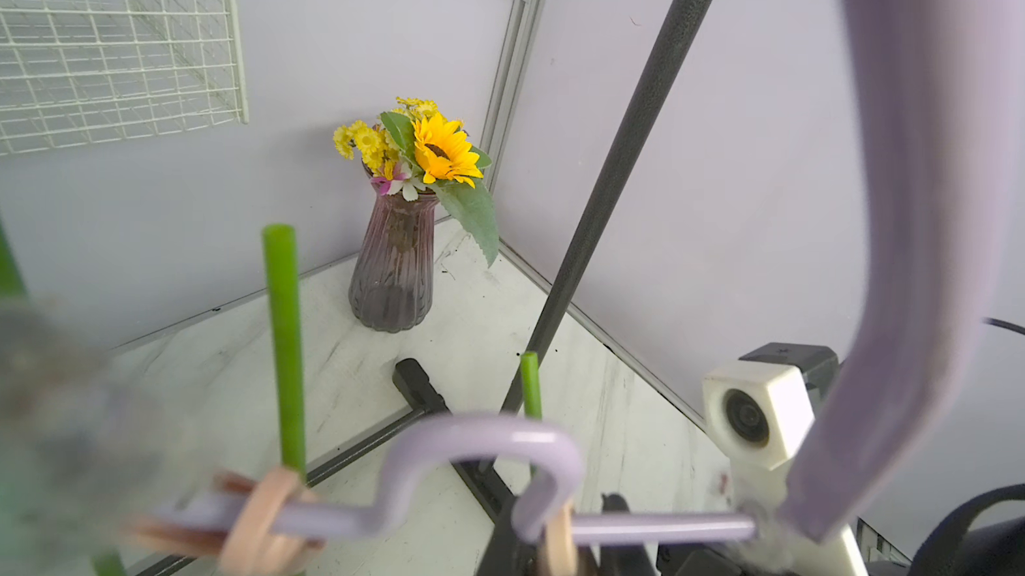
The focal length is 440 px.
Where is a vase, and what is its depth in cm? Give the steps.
Position in the image: (389, 290)
Endpoints: (356, 260), (433, 264)
Span in pixels = sqrt((433 - 356)^2 + (264 - 260)^2) = 77 px
Real span ≈ 8.9 cm
Distance = focal length * real span / span in pixels = 440 * 8.9 / 77 = 50.9 cm
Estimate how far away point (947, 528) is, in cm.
18.5
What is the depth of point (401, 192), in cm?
43.8
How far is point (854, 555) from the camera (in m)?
0.151
